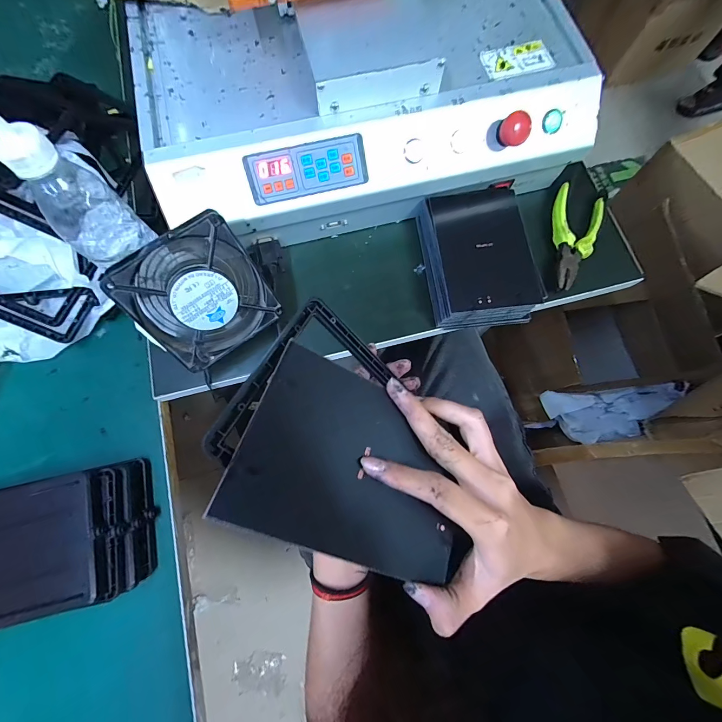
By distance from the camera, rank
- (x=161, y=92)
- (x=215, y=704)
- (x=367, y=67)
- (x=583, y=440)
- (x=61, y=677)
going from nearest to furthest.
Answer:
1. (x=367, y=67)
2. (x=161, y=92)
3. (x=61, y=677)
4. (x=583, y=440)
5. (x=215, y=704)

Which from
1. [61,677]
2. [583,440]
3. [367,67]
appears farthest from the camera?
[583,440]

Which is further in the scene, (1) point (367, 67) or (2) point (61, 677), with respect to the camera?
(2) point (61, 677)

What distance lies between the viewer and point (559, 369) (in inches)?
24.60

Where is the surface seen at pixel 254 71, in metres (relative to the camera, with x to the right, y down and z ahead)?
(-0.107, -0.290, 0.327)

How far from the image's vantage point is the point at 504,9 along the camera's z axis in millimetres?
350

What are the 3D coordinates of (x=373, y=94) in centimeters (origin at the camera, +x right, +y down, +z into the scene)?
(1.1, -24.9, 30.5)

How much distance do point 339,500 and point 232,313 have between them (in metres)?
0.228

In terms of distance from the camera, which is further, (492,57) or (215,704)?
(215,704)

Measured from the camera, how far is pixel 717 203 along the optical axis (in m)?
0.649

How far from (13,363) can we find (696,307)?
106.9 centimetres

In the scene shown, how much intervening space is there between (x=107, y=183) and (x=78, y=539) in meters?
0.413

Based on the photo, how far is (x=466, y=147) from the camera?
1.108 ft

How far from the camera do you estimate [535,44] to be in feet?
1.103

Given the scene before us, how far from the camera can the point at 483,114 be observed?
32.8 cm

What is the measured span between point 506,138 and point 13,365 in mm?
596

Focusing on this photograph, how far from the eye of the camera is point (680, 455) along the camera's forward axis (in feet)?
1.463

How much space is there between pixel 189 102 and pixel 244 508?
37.7 cm

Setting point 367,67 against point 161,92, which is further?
point 161,92

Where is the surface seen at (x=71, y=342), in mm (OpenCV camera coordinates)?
(-341, -22, 384)

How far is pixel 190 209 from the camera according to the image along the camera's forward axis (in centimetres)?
31.8

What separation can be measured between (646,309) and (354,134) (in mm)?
767

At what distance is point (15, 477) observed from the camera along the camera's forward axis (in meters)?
0.358
